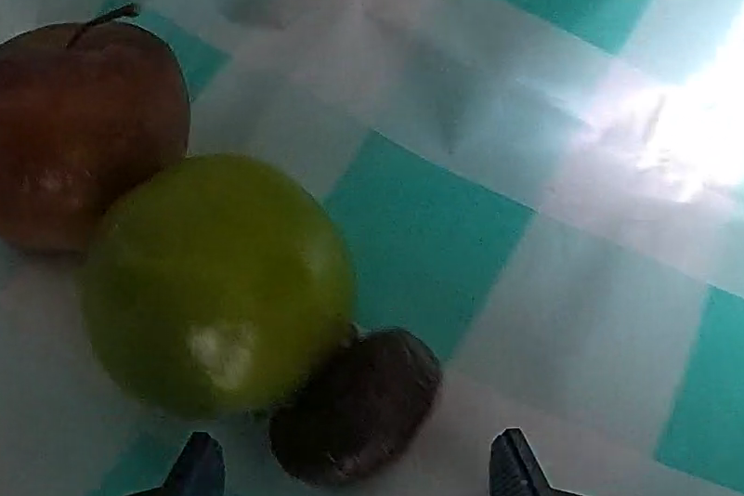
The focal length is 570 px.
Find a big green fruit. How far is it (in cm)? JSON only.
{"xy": [217, 280], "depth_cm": 10.5}
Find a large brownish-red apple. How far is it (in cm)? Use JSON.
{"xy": [68, 116], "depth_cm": 11.2}
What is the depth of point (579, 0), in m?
0.14
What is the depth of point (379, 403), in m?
0.11
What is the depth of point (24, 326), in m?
0.13
